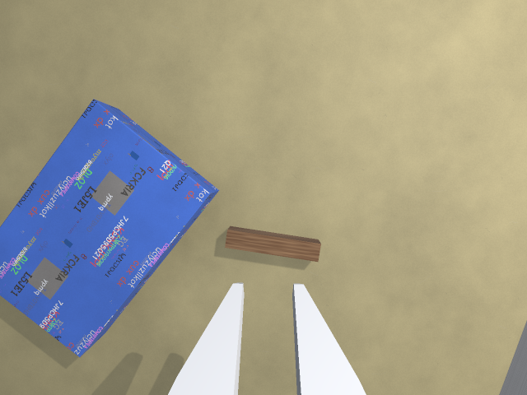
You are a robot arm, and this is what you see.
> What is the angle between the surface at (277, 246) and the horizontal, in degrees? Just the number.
0
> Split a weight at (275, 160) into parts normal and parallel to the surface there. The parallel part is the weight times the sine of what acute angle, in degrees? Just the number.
0
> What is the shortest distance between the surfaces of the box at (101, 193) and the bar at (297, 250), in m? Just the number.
0.024
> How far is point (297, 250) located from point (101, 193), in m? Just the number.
0.140
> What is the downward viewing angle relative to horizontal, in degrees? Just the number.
85
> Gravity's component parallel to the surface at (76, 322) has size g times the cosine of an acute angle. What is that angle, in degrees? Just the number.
90
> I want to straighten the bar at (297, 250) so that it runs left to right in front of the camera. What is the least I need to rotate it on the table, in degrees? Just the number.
8
